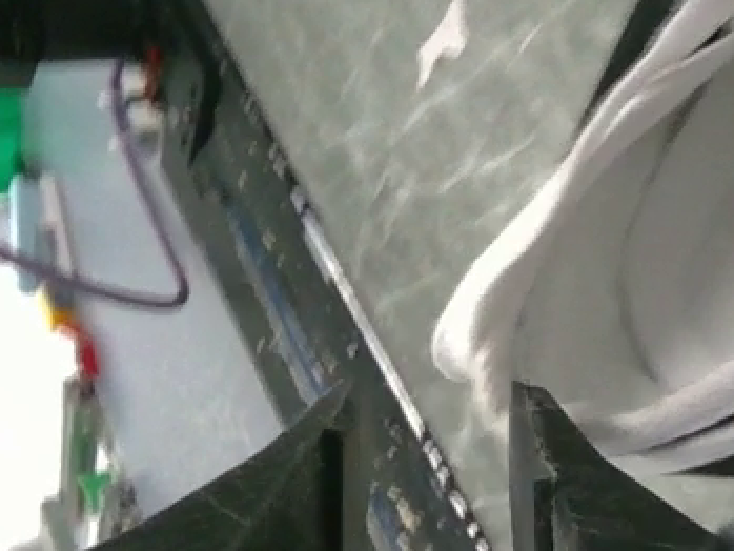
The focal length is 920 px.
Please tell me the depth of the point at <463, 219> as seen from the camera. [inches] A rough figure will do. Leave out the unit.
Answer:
12
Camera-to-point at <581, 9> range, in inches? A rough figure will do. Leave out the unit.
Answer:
10
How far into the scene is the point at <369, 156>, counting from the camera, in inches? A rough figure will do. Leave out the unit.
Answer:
14
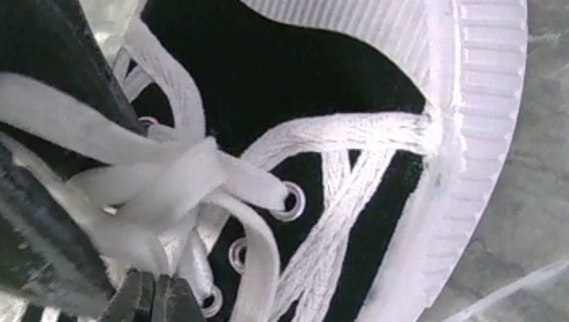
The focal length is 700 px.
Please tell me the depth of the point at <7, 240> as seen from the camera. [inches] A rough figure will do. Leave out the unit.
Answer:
5
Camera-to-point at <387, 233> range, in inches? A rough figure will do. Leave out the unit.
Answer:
6
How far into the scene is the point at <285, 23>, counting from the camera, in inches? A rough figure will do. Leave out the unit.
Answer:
6
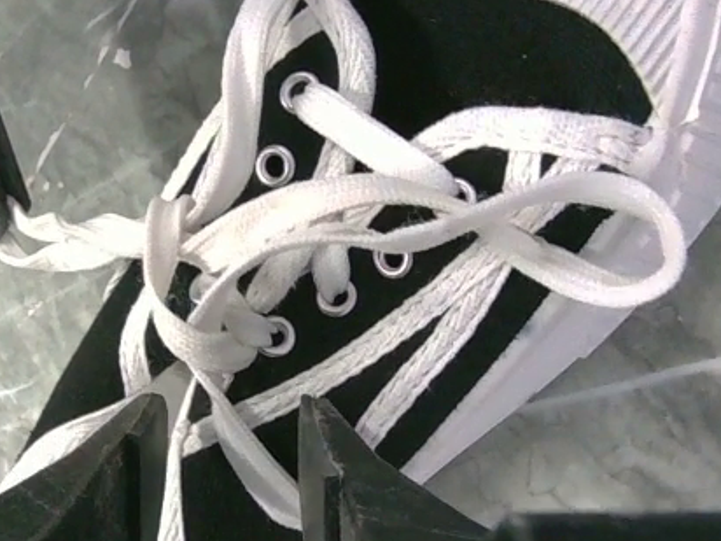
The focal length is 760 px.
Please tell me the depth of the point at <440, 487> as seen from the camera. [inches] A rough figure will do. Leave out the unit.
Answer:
8
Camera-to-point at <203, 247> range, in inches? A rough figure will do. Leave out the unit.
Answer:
6
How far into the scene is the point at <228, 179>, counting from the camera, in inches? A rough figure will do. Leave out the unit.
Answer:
6
